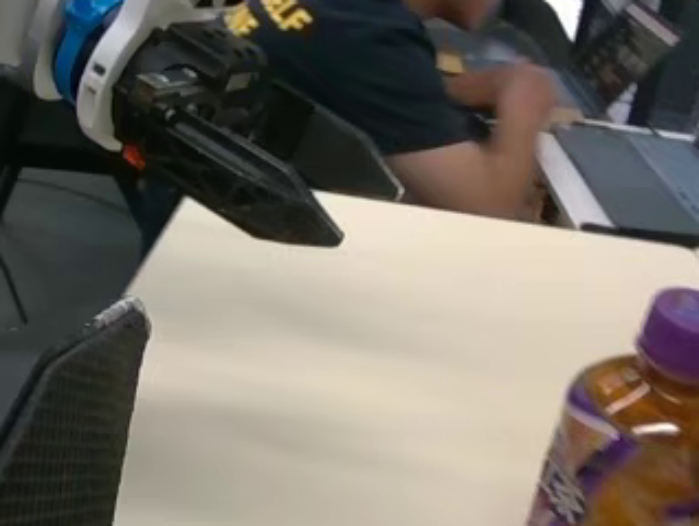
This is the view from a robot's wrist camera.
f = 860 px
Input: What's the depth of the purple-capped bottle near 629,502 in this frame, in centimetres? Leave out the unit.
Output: 27.5
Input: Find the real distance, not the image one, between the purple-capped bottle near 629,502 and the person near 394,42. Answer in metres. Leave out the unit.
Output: 0.720
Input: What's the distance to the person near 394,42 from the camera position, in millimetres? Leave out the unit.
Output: 922
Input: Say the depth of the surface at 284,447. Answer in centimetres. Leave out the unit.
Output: 41.9
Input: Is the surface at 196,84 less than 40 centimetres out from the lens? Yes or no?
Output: Yes
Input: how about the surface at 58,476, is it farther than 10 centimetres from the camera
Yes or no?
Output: No
